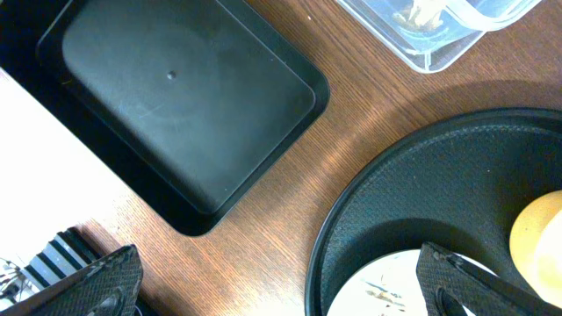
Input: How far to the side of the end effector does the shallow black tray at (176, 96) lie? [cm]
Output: 10.4 centimeters to the left.
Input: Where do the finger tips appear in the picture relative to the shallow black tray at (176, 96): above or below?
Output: Below.
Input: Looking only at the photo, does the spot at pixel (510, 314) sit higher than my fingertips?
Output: No.
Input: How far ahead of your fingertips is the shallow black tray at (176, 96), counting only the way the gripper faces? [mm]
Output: 209 millimeters.
